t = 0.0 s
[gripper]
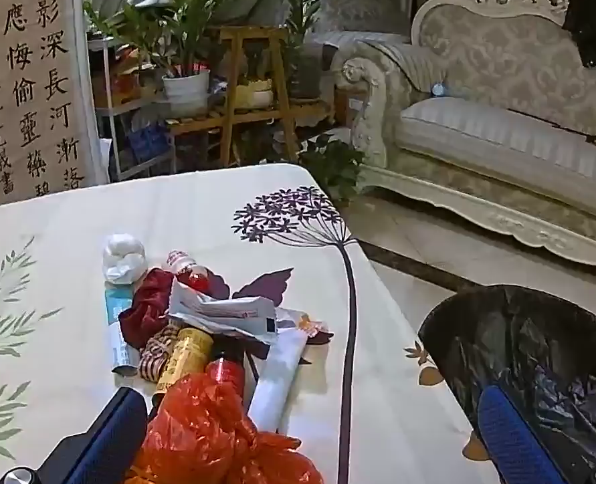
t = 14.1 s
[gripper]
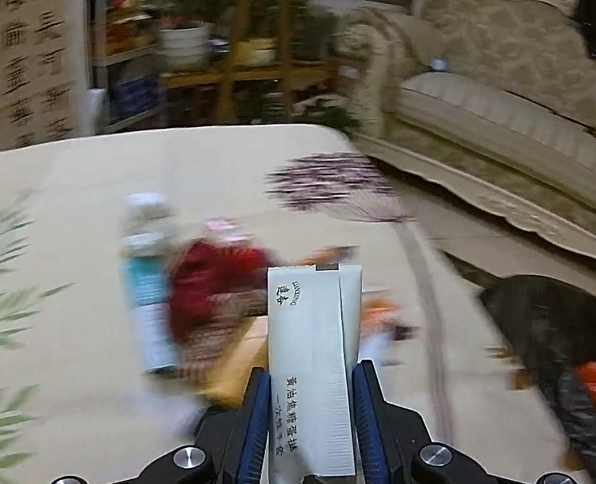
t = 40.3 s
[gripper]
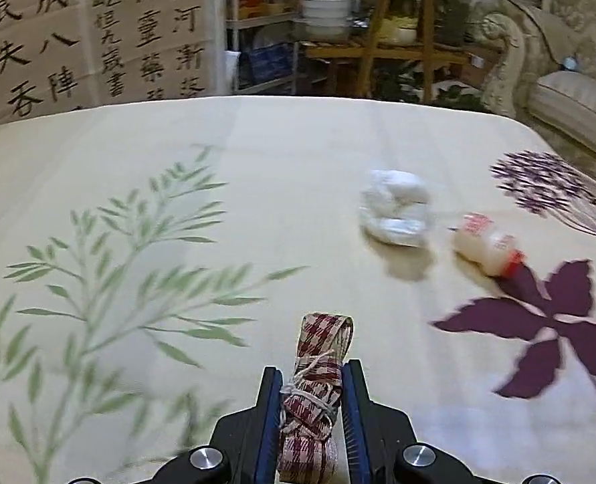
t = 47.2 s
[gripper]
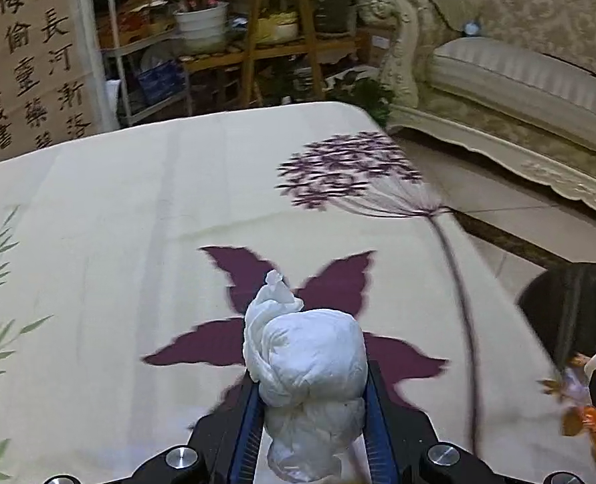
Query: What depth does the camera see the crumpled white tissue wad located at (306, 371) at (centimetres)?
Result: 10 cm
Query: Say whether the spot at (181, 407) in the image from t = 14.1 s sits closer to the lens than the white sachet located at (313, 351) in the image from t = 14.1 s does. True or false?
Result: false
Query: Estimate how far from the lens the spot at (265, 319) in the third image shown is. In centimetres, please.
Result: 19 cm
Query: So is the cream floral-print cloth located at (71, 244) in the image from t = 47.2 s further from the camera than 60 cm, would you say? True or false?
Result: false
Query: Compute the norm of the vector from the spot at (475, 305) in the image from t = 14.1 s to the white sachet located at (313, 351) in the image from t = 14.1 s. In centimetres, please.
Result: 17 cm
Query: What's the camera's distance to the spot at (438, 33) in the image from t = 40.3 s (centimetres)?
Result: 112 cm
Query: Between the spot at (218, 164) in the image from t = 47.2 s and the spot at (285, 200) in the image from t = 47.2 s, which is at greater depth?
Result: the spot at (218, 164) in the image from t = 47.2 s
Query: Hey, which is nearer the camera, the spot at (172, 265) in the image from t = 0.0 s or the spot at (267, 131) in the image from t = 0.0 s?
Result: the spot at (172, 265) in the image from t = 0.0 s
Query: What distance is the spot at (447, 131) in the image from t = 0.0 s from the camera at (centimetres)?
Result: 143 cm
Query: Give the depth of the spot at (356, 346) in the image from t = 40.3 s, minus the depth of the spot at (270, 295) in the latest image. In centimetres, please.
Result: 6 cm
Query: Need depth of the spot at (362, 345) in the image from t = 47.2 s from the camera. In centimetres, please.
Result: 11 cm
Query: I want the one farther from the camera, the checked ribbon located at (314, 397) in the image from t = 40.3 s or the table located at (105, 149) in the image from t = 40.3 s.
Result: the table
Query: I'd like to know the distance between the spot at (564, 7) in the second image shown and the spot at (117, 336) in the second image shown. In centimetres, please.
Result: 229 cm
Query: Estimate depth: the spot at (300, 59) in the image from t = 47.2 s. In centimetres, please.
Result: 121 cm
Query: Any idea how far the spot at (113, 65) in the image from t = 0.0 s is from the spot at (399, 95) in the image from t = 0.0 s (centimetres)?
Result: 114 cm
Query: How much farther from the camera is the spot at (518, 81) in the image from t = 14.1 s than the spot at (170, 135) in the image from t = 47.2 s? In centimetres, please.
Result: 132 cm
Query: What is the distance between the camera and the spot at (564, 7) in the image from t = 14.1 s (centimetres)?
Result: 149 cm
